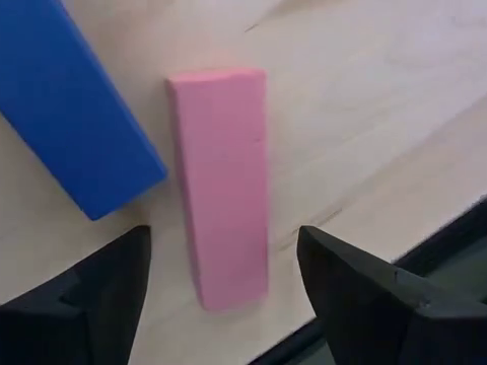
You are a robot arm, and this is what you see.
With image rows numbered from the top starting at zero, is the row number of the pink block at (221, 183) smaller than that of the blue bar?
no
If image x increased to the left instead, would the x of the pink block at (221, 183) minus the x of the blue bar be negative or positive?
negative
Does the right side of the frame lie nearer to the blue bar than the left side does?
no
